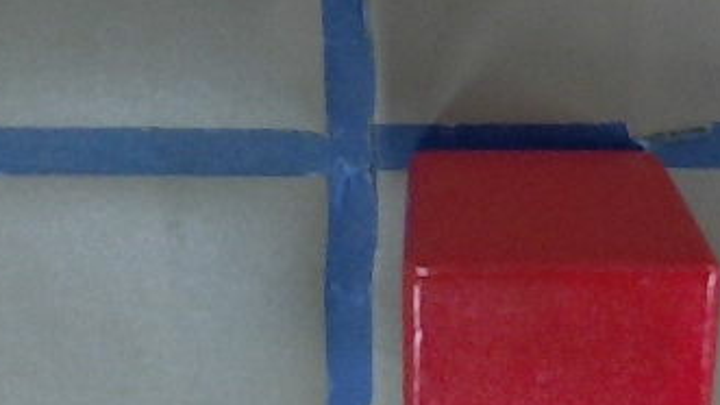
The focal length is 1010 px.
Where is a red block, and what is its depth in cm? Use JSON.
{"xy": [562, 271], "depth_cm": 15.5}
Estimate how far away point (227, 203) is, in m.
0.20
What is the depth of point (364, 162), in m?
0.20
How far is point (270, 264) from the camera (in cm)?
20.7
